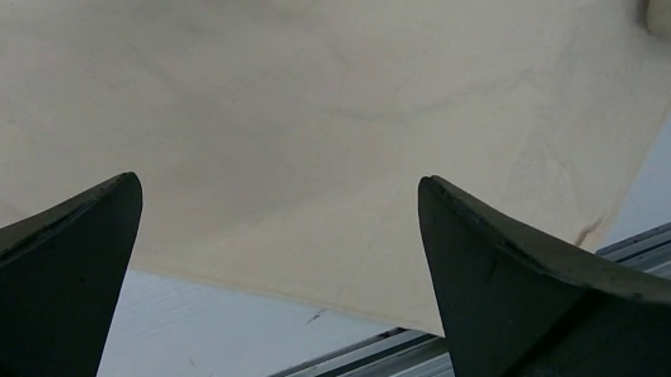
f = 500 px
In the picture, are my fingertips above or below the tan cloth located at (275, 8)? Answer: Below
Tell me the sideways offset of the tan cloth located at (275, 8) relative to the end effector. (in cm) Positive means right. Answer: -1.0
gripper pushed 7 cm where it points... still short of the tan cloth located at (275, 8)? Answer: Yes
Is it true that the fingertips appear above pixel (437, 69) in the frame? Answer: No
